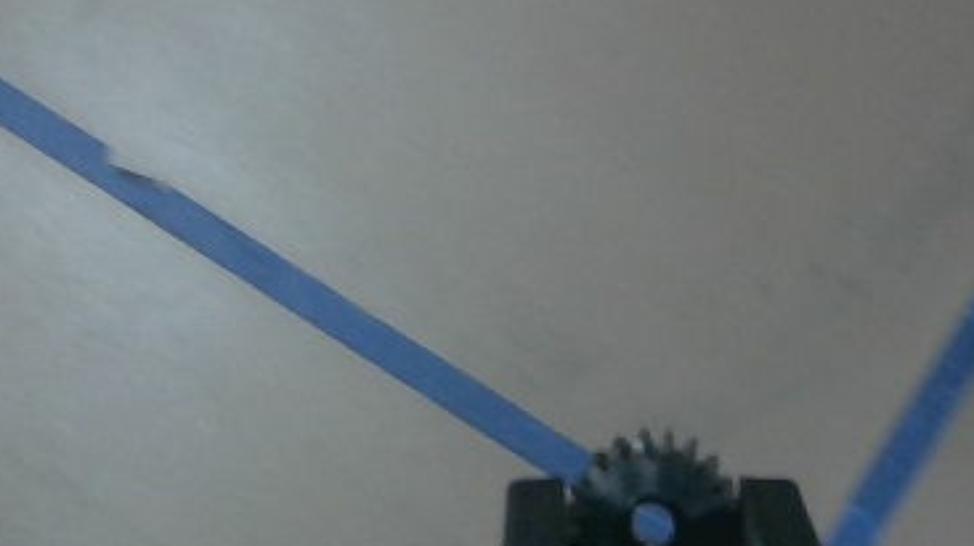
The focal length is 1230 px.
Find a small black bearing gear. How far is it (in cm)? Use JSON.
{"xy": [651, 510], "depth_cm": 15.0}
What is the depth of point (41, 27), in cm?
29.7
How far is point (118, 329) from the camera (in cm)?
30.0
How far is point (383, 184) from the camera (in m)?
0.29
